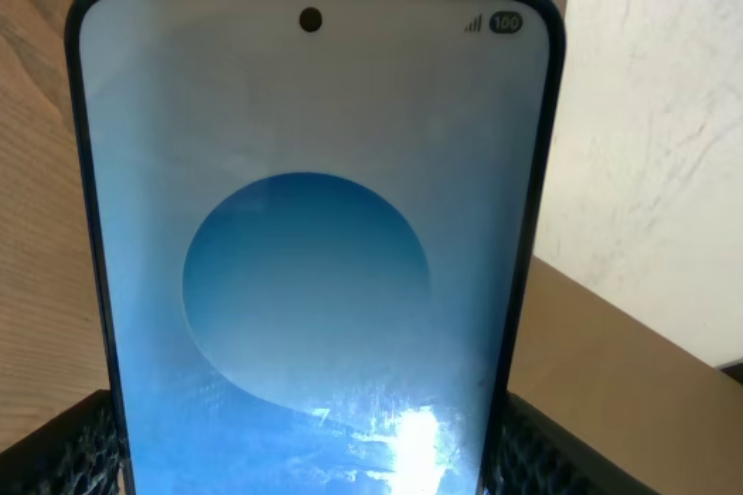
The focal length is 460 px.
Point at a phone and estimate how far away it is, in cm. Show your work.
Pixel: (314, 135)
Edges: (94, 254), (530, 254)
Size in the image = 530 − 94 = 436 px
Physical size ≈ 7.5 cm
Distance = focal length × physical size / size in the image = 460 × 7.5 / 436 = 7.9 cm
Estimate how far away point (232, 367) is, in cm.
8.6
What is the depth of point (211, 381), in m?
0.087
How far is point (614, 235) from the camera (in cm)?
67.7
